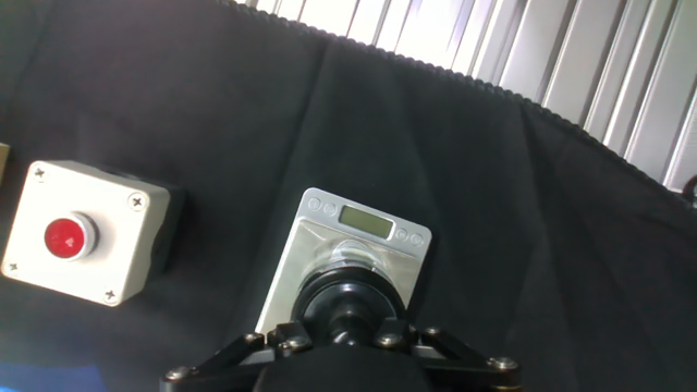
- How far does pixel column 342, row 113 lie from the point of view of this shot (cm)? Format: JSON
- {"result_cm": 39.2}
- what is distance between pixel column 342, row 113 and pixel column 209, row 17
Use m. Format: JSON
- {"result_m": 0.126}
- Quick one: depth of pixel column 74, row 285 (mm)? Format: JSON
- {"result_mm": 304}
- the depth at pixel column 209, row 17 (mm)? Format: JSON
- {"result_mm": 384}
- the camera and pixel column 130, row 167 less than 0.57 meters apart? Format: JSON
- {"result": true}
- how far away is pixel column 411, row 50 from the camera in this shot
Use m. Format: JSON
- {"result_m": 0.395}
